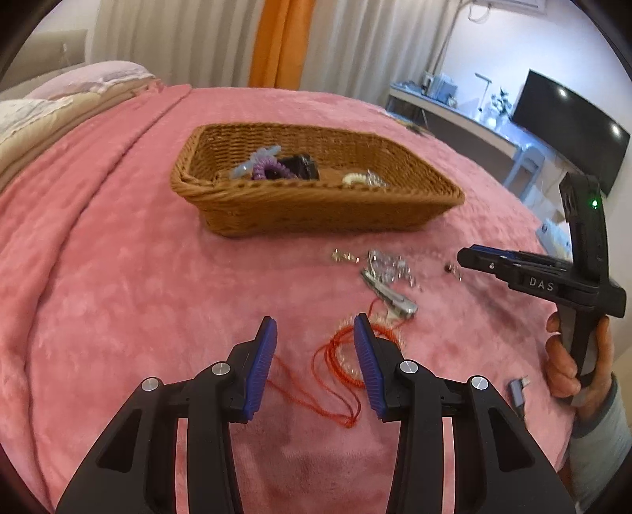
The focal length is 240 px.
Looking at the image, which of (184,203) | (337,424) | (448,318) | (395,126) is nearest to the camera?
(337,424)

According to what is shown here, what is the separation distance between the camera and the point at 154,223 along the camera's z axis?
0.625ft

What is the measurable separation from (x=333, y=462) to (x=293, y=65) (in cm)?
215.0

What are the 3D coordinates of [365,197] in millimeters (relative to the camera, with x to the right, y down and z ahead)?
(37, -48, 175)

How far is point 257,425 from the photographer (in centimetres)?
10.2

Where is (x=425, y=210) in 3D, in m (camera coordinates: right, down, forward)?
(0.110, -0.052, 0.223)

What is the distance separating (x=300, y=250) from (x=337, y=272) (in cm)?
3.7

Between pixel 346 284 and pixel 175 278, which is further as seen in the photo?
pixel 346 284

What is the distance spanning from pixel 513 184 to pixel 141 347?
169.9cm

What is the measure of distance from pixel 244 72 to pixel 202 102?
1.170 metres

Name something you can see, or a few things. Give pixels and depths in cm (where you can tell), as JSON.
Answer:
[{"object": "red string bracelet", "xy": [340, 356]}, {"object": "silver clip", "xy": [389, 295], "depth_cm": 17.8}, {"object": "wicker basket", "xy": [253, 218], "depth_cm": 18.1}, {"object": "sparkly chain", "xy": [389, 265]}, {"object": "small grey adapter", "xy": [518, 392]}]

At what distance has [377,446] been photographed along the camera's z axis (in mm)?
102

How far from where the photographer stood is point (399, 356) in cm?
8.4

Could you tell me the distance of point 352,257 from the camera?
0.208 meters

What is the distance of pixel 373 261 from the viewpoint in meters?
0.205

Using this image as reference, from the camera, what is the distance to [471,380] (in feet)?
0.204

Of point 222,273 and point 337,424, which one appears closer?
point 337,424

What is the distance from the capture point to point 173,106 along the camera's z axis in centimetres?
57.3
